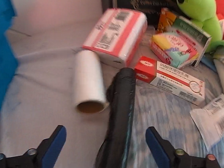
gripper aperture needed for the white roll near [88, 81]?
A. 16 mm B. 27 mm C. 43 mm D. 10 mm
C
Estimate the real-world distance between the black roll near [118, 119] and the white roll near [88, 81].
A. 95 mm B. 146 mm C. 62 mm
C
camera to the white roll near [88, 81] distance pls
A. 98 mm B. 158 mm C. 38 mm D. 61 mm
B
